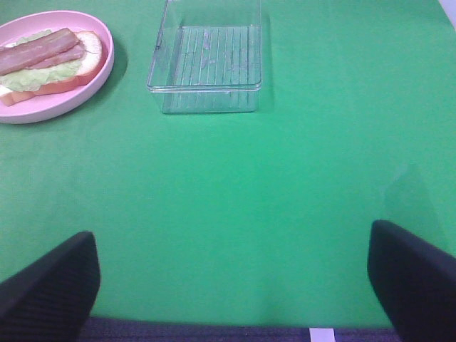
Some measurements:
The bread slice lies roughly 424 mm from the fingertips.
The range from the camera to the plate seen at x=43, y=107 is 456 mm.
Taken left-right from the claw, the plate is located 226 mm to the left.
